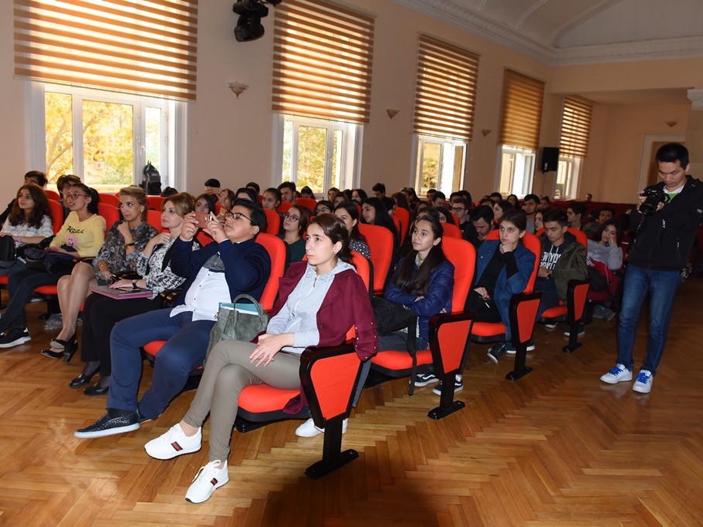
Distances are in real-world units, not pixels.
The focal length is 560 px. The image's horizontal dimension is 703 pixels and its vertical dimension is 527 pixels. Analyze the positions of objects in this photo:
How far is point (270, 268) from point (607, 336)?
358 cm

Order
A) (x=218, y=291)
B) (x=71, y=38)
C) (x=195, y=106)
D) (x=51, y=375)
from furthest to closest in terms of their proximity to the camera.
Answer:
(x=195, y=106)
(x=71, y=38)
(x=51, y=375)
(x=218, y=291)

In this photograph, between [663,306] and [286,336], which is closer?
[286,336]

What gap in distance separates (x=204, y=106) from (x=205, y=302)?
492 centimetres

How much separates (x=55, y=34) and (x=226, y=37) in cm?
211

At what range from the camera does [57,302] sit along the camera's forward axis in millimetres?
4401

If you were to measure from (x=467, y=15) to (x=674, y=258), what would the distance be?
815 centimetres

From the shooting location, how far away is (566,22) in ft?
40.8

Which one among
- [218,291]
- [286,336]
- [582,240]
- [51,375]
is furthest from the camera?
[582,240]

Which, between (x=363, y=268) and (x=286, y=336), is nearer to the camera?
(x=286, y=336)

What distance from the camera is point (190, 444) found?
2.48m

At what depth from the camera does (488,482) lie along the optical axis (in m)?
2.52

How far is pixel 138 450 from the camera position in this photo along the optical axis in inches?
103

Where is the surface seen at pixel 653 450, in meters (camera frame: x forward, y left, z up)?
(2.93, -1.59, -0.98)

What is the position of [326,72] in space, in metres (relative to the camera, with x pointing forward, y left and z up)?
(8.33, 0.37, 2.85)

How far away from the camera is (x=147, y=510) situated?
2.19 meters

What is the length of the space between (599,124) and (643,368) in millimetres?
14233

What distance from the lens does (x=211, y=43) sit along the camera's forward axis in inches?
275

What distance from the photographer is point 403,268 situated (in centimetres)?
336

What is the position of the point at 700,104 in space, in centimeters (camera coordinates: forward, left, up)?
(1178, -734, 335)

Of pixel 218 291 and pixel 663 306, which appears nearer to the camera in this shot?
pixel 218 291

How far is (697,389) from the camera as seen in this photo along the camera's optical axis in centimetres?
385

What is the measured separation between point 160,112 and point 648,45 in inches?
410
